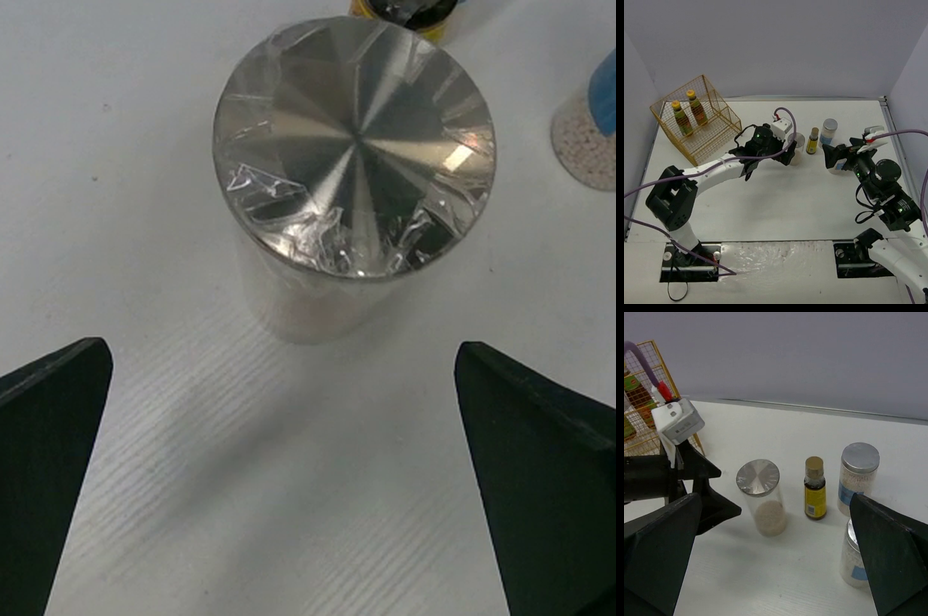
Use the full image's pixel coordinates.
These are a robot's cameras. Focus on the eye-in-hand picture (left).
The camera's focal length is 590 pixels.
How big is the gap between the gripper tips and the silver-lidded jar at (355,144)? A rough figure will do.
Answer: 2 inches, roughly.
